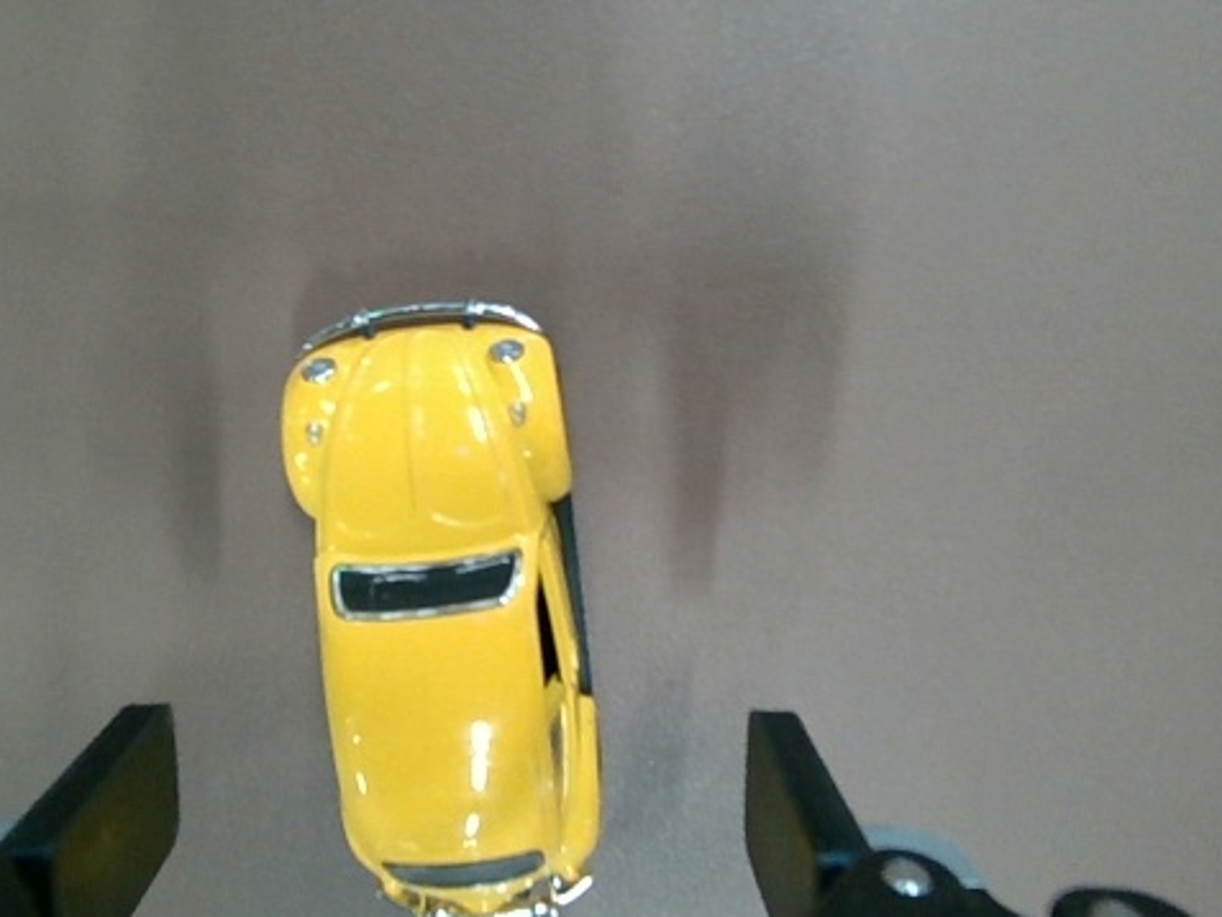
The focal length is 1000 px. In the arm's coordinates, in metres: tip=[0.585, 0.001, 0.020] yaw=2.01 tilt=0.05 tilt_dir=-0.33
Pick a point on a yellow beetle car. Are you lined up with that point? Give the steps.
Yellow beetle car: at (423, 444)
Spot straight below the gripper: (471, 733)
Offset right in the image ≈ -0.007 m
Offset up in the image ≈ 0.049 m
Image right, in the arm's axes = (cos(yaw), sin(yaw)) = (cos(2.01), sin(2.01)) = (-0.425, 0.905)
Image up, in the arm's axes = (-sin(yaw), cos(yaw)) = (-0.905, -0.425)
Move = offset right * image right + offset up * image up = -0.007 * (-0.425, 0.905) + 0.049 * (-0.905, -0.425) = (-0.041, -0.027) m
Target = tip + move = (0.585, 0.001) + (-0.041, -0.027) = (0.544, -0.026) m
Length of the move = sqrt((-0.041)^2 + (-0.027)^2) = 0.049 m
Lined up (within 0.02 m)? 0.049 >= 0.02, so no
